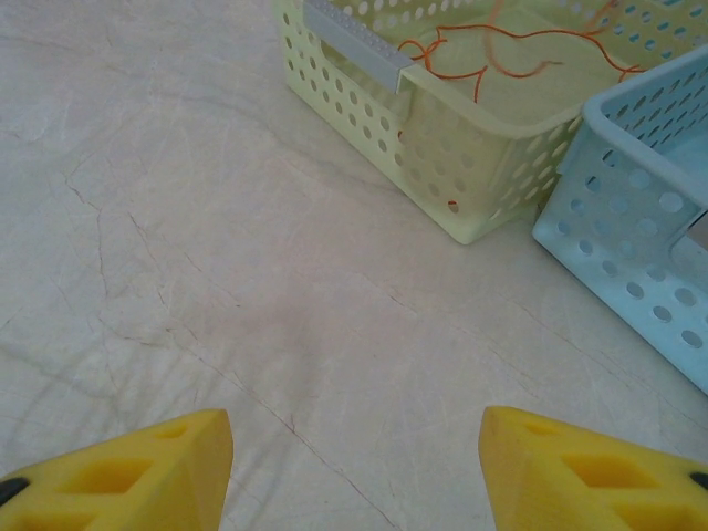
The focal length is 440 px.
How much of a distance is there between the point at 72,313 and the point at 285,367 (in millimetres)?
105

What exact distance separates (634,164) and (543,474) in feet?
0.496

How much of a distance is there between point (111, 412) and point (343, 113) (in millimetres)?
206

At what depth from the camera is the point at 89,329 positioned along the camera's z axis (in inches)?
7.85

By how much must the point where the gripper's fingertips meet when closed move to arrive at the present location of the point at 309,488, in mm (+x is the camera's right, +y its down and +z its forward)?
(-17, 50, 73)

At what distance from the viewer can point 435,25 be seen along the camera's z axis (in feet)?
1.237

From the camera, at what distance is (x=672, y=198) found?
0.161m

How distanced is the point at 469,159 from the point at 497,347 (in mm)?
89

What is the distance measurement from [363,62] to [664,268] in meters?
0.162

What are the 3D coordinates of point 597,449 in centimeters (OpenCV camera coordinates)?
(4.1, 3.0, 7.0)

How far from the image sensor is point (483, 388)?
7.64 inches

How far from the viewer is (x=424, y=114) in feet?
0.669

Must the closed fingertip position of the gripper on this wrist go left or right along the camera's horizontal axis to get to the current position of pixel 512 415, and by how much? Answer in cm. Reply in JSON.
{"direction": "right", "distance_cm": 3.0}

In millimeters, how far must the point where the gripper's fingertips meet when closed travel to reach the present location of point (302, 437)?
93

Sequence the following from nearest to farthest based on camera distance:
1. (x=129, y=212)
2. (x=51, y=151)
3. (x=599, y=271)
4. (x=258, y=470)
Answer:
(x=258, y=470), (x=599, y=271), (x=129, y=212), (x=51, y=151)

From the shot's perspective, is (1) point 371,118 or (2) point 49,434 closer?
(2) point 49,434

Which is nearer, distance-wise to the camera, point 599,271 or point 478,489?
point 478,489

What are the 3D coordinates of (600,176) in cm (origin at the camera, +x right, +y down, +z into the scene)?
(10.9, -3.9, 18.7)

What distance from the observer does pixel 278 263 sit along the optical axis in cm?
22.8

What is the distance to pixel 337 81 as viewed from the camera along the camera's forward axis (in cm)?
25.7

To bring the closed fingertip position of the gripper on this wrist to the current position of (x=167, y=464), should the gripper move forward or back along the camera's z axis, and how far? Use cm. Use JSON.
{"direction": "back", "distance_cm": 2.5}

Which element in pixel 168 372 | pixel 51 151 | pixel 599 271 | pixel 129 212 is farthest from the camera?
pixel 51 151

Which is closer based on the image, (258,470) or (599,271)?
(258,470)

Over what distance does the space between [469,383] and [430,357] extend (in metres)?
0.020

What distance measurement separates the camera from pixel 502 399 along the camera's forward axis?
19.1 cm

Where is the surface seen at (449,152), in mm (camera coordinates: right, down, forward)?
(48, -54, 206)

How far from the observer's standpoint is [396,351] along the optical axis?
20.2 cm
